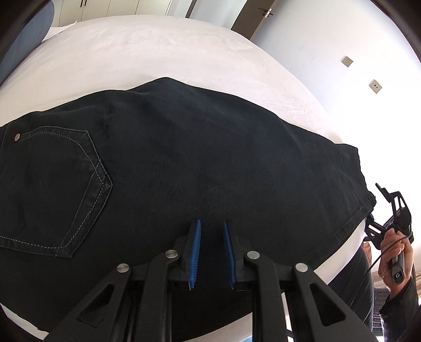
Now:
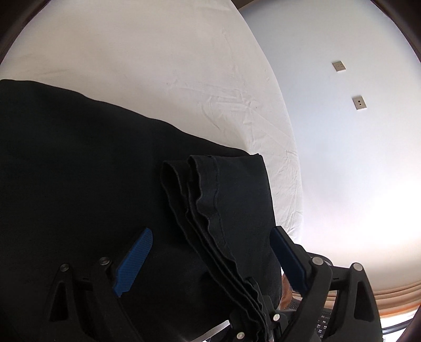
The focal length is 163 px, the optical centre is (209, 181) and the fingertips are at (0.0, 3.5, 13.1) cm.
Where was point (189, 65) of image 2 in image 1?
[263, 90]
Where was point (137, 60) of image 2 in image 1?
[236, 87]
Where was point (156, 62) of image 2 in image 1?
[246, 88]
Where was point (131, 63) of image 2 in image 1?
[233, 89]
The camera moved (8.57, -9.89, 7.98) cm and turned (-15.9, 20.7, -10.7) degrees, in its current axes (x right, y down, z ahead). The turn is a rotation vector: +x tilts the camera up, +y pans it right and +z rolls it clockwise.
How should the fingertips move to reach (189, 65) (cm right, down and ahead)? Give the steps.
Match in image 1: (263, 90)
Lens distortion: too large to triangulate
Depth by eye ≈ 19.2 cm
Right of the camera ≈ -2.9 cm
Down from the camera ≈ -16.9 cm
From the fingertips = (right, down, depth) − fingertips = (-2.9, -16.9, 19.2) − (0.0, 3.5, 13.1) = (-2.9, -20.4, 6.1) cm
Would closing now pinch that exact spot? no
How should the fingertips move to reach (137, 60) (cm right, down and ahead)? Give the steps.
Match in image 1: (236, 87)
Lens distortion: too large to triangulate
Depth by eye ≈ 13.4 cm
Right of the camera ≈ -8.2 cm
Down from the camera ≈ -13.8 cm
From the fingertips = (right, down, depth) − fingertips = (-8.2, -13.8, 13.4) − (0.0, 3.5, 13.1) = (-8.2, -17.3, 0.3) cm
Would closing now pinch that exact spot? no
